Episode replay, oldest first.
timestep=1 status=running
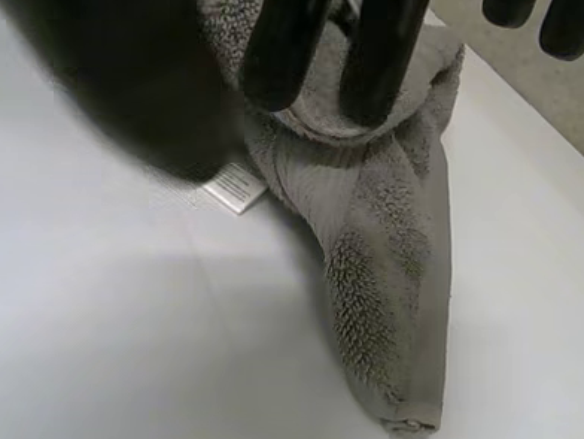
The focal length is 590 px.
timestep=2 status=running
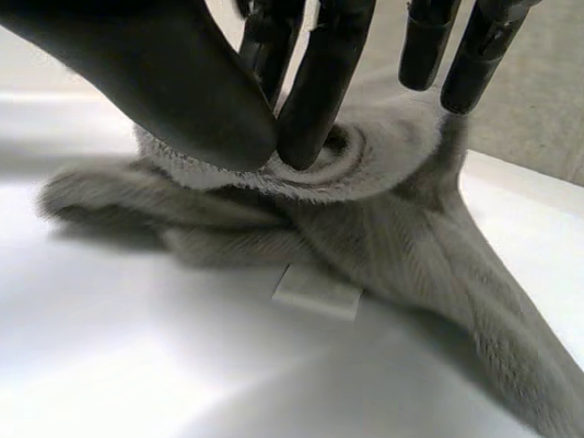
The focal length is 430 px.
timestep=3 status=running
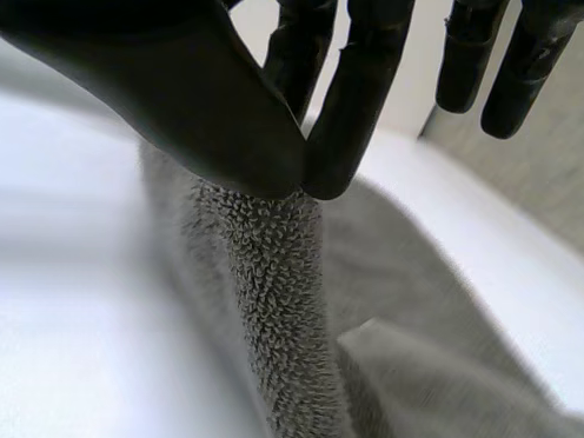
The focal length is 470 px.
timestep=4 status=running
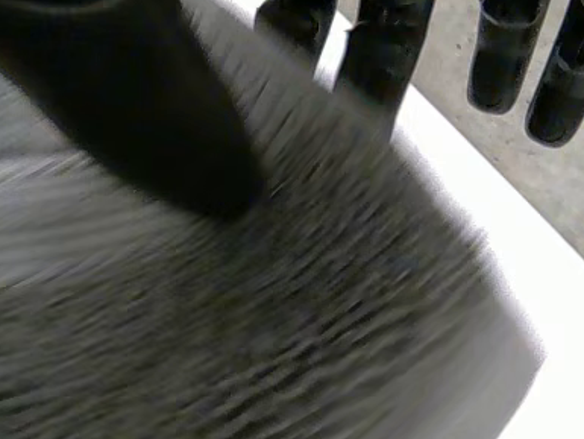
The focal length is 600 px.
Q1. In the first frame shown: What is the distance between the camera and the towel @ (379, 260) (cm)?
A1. Roughly 22.2 centimetres.

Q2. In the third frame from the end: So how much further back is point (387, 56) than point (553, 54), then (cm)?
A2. Roughly 20.8 centimetres.

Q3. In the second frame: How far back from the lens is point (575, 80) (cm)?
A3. Roughly 57.3 centimetres.

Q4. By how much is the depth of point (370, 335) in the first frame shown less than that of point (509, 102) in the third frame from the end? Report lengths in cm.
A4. 42.5 centimetres.

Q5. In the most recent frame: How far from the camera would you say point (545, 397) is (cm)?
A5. Roughly 32.8 centimetres.

